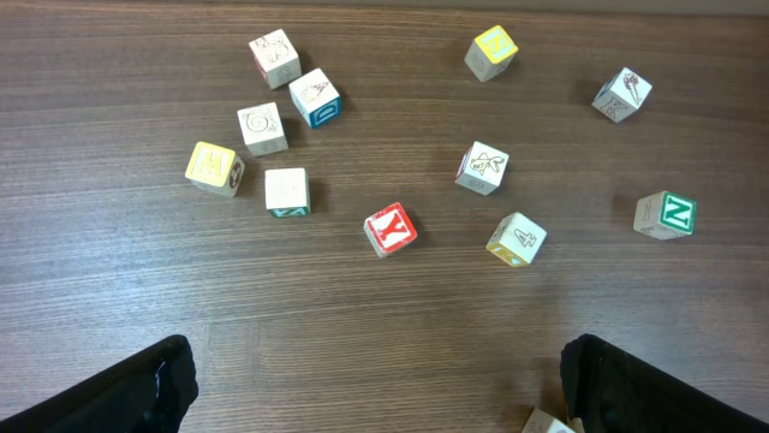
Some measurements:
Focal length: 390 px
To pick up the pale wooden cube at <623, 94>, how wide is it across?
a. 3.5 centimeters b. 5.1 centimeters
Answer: a.
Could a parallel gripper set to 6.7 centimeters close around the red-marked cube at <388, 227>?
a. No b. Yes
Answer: b.
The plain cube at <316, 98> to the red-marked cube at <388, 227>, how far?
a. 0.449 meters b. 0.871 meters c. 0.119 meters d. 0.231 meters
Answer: c.
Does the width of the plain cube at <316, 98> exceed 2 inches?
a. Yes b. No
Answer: b.
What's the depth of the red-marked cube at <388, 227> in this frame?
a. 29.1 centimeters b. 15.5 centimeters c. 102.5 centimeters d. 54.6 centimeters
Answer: a.
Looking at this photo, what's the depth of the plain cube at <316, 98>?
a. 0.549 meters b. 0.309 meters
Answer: b.
